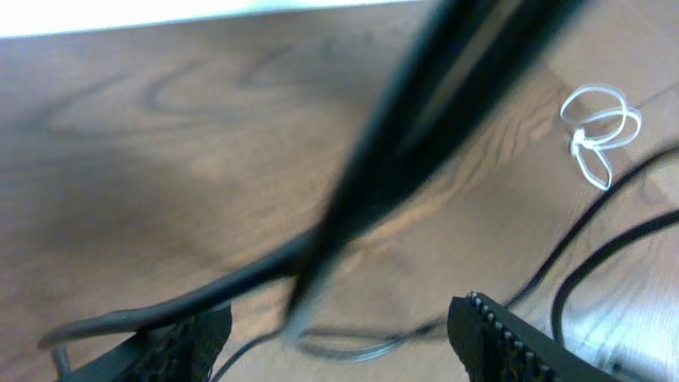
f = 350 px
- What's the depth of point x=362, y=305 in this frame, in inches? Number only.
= 13.0
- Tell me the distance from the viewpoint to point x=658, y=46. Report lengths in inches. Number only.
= 24.8
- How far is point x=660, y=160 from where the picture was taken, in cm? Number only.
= 69.4
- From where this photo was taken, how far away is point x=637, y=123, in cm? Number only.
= 69.3
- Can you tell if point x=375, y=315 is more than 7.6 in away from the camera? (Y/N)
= Y
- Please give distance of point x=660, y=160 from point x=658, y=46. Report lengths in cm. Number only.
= 22.5
